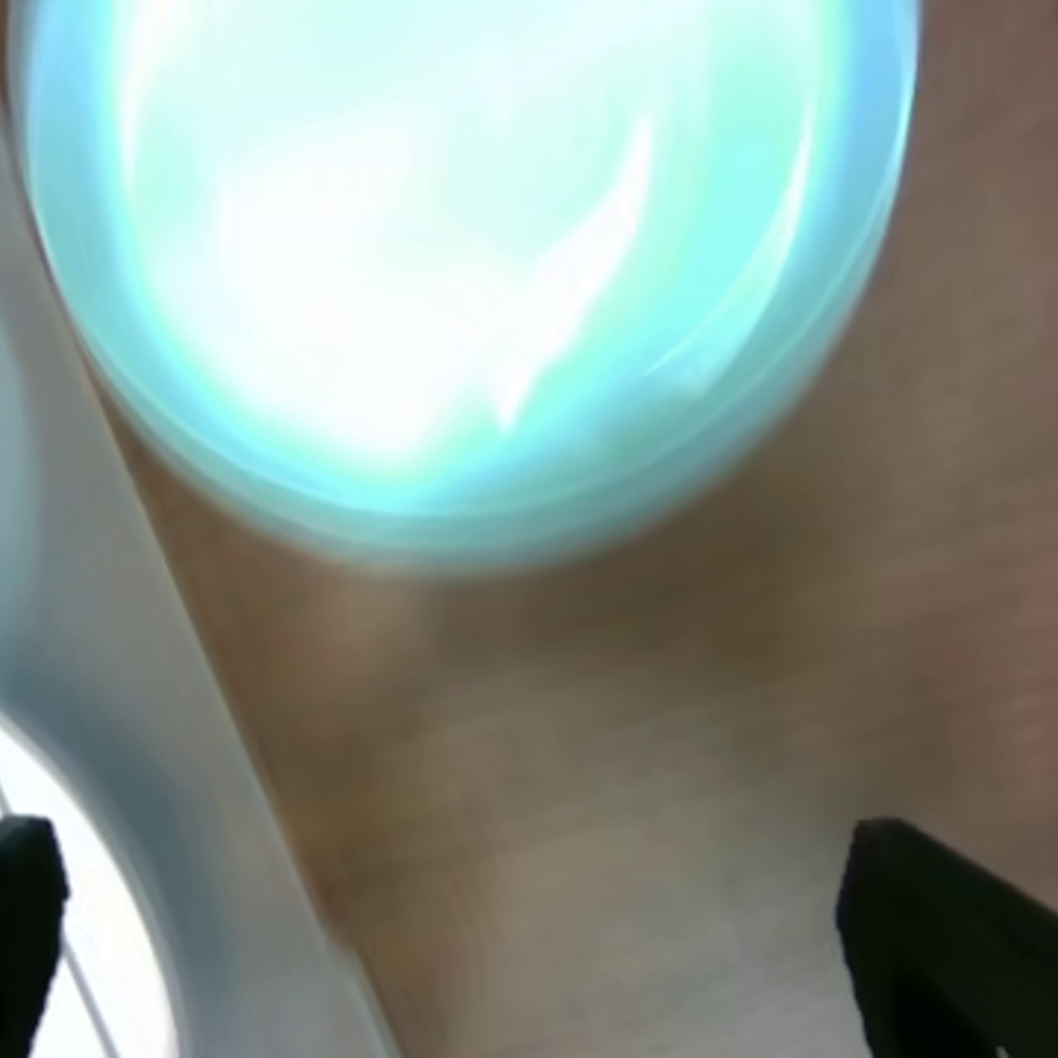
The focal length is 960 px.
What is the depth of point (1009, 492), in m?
0.202
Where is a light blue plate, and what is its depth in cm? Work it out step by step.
Position in the image: (462, 239)
Edge pixels: (60, 283), (862, 283)
Size in pixels = 862 - 60 = 802 px
Actual size ≈ 18.5 cm
Distance = focal length × actual size / size in pixels = 960 × 18.5 / 802 = 22.1 cm
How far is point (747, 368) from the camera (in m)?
0.208
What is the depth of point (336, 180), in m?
0.220
